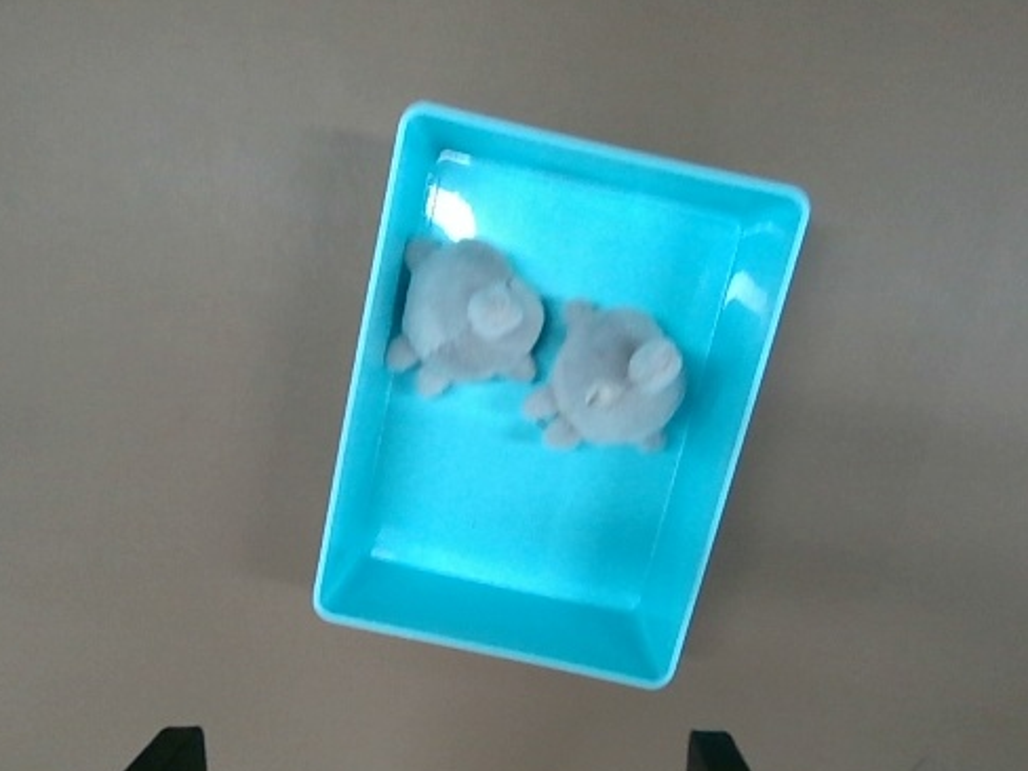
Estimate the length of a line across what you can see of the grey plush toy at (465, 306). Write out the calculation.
Actual size ≈ 8.9 cm
Opposite edges: (465, 241), (465, 380)
Apparent size = 380 - 241 = 139 px
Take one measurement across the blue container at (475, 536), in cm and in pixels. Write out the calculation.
Actual size ≈ 32.2 cm
Opposite edges: (496, 653), (609, 147)
Apparent size = √((609 - 496)² + (653 - 147)²) = 518 px
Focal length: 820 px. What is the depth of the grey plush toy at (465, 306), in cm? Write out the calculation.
Depth = focal length × actual size / apparent size = 820 × 8.9 / 139 = 52.5 cm
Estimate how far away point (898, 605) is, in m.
0.63
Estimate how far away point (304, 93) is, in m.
0.55
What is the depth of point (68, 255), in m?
0.58
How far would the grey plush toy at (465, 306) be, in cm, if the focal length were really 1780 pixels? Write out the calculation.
Depth = focal length × actual size / apparent size = 1780 × 8.9 / 139 = 114.0 cm
